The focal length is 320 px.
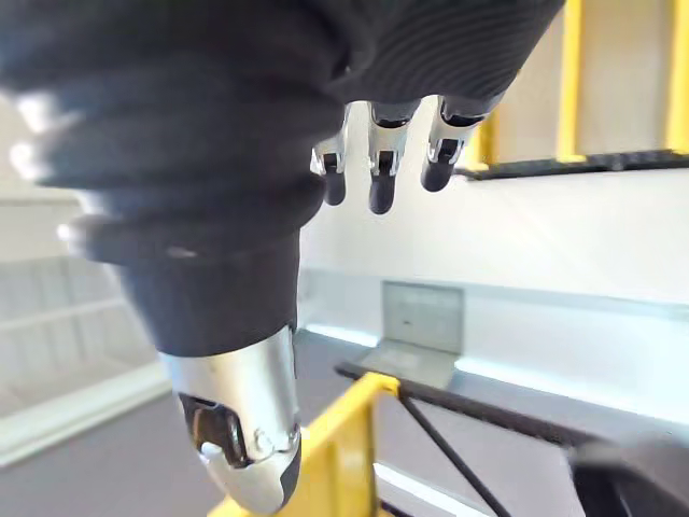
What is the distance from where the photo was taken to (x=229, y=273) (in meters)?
0.063

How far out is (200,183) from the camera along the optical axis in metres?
0.053

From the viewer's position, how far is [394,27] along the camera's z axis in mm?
82

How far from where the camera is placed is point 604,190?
5.657 feet

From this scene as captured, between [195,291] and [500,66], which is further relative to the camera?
[500,66]

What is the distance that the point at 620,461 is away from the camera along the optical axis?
192mm

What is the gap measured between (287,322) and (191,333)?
2.6 cm

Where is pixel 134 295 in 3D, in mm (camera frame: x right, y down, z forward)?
(-39, 5, 63)

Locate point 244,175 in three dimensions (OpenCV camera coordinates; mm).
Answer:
(-15, -16, 55)

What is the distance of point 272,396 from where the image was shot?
0.269 feet

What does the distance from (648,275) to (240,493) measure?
2307 millimetres

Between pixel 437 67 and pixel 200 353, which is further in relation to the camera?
pixel 437 67

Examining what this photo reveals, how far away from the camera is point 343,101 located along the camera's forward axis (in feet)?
0.296

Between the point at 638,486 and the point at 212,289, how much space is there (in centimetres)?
25.0

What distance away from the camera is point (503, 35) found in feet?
0.273

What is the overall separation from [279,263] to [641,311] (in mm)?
2464

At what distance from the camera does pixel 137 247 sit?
5.4 cm

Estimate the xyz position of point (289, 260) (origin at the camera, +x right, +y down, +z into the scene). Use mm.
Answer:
(-12, -3, 81)

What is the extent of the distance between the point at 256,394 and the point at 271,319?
18 mm

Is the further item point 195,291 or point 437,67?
point 437,67
